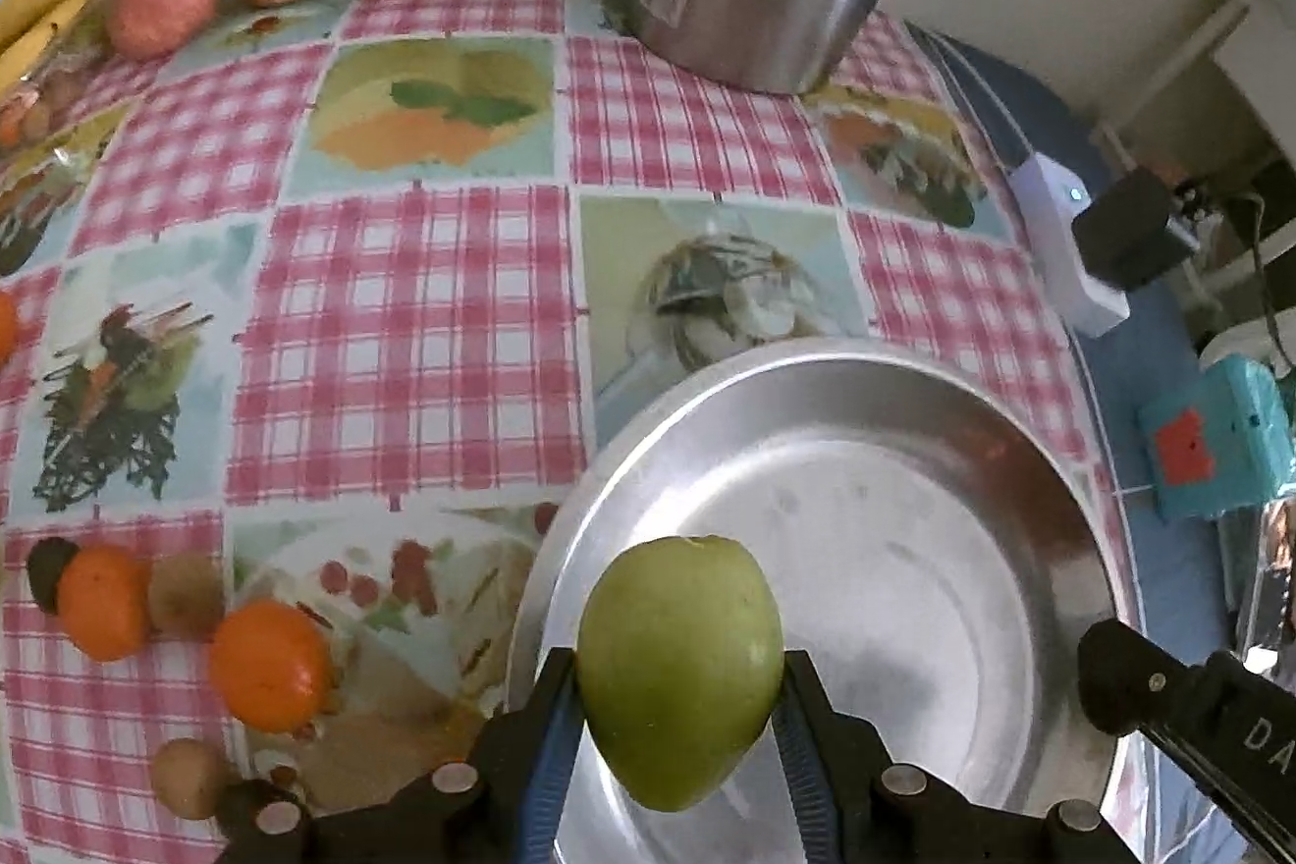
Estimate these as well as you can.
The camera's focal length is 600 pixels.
1. The green apple is the target. Which way does the round metal tray at x=937, y=522 have to move in the image to reach it, right or left?
left
2. would the round metal tray at x=937, y=522 travel farther from the camera or closer to it on its way to the green apple?
closer
3. From the round metal tray at x=937, y=522, which vertical direction in the image leads to the green apple? Say up or down.
down
4. Is the width of the green apple greater than 50 mm? Answer yes or no.
No.
